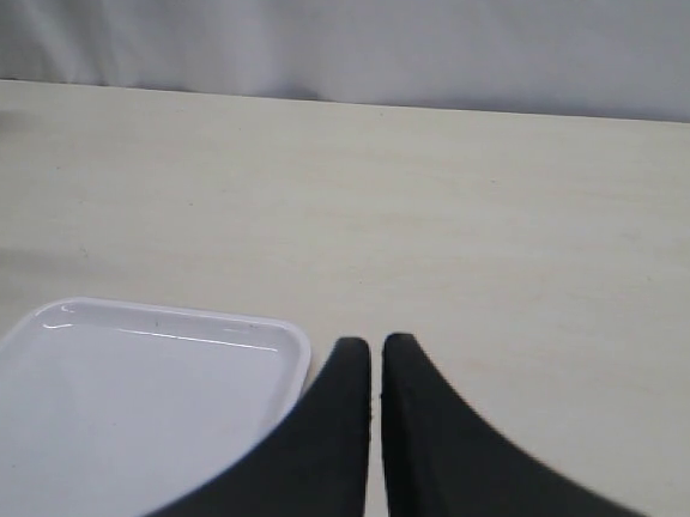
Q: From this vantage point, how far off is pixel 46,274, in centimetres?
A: 45.7
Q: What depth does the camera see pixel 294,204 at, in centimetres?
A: 53.5
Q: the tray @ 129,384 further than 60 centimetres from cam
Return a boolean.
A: false
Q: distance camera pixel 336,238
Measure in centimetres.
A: 48.8
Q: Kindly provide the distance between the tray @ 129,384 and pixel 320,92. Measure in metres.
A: 0.480
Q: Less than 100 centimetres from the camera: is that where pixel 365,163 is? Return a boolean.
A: true
